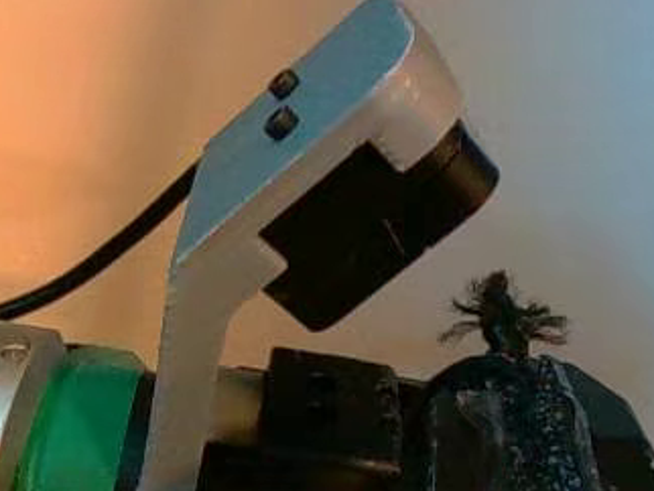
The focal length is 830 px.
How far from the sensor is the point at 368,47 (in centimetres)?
11.1

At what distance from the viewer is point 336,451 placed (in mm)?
140

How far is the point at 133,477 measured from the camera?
0.467 ft

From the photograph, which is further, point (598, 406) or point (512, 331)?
point (512, 331)

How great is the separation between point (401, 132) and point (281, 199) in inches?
0.69

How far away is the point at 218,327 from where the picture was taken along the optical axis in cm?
11.7

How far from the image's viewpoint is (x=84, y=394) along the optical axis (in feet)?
0.50

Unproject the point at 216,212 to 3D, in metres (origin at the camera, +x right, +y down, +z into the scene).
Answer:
(-0.014, -0.004, 0.112)

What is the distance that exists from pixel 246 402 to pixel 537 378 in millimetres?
73

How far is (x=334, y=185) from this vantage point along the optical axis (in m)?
0.11

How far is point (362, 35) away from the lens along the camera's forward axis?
115mm

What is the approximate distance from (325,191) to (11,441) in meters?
0.07

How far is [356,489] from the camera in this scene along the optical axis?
13.9cm

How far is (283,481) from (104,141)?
246 mm

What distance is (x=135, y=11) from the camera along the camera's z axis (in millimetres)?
356

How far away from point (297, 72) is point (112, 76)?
0.25 metres

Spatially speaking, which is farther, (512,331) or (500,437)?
(512,331)

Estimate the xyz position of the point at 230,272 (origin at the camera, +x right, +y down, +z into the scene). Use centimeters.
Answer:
(-1.3, 0.4, 11.3)

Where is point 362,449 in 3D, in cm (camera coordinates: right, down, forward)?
(0.6, 3.5, 14.1)
